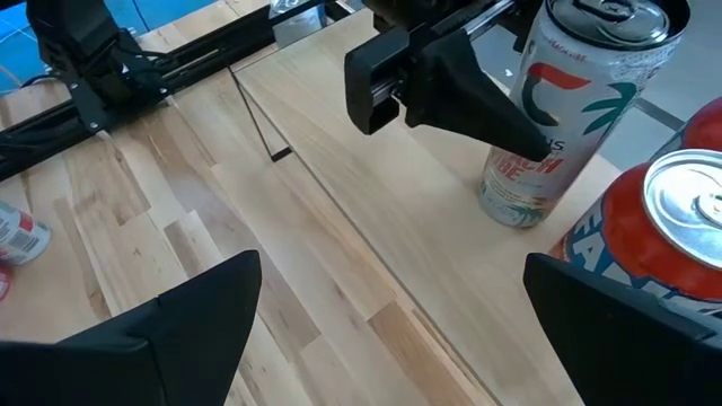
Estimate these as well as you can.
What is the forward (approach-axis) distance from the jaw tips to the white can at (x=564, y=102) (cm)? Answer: Looking down the gripper's axis, the fingertips are behind the white can at (x=564, y=102) by 7.5 centimetres.
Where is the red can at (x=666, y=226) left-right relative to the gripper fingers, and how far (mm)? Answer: The side-to-side move that centers the gripper on the red can at (x=666, y=226) is 102 millimetres to the right.
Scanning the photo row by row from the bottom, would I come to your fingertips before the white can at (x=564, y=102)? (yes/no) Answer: Yes.
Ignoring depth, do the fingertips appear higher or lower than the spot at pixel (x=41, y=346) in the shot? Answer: The fingertips are higher in the shot.
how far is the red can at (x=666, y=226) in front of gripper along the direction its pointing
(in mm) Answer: The forward offset of the red can at (x=666, y=226) from the gripper's fingertips along the gripper's axis is 30 millimetres.
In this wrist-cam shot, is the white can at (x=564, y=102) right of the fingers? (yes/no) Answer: Yes
